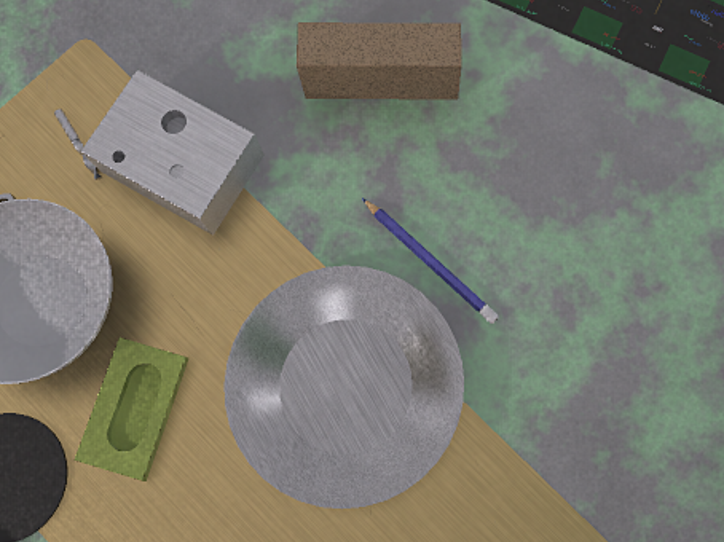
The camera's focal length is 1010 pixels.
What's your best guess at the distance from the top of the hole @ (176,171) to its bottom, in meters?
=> 0.003 m
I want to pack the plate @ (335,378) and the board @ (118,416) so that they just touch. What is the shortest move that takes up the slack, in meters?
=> 0.035 m
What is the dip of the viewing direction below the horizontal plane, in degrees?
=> 78°
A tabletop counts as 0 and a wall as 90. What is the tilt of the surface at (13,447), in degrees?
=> 0°
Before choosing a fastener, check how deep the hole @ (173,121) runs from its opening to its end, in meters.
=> 0.016 m
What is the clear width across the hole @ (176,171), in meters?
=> 0.011 m
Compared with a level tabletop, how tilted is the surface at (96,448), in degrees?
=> 0°
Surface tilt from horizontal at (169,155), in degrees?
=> 0°
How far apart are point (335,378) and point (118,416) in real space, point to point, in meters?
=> 0.165 m
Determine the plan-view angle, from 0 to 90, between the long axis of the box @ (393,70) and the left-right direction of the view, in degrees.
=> 1°
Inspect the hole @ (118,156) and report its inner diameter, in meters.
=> 0.010 m
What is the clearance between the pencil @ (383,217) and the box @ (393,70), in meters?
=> 0.085 m
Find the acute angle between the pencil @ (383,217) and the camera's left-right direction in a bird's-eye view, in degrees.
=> 44°
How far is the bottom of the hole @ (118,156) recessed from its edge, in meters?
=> 0.014 m
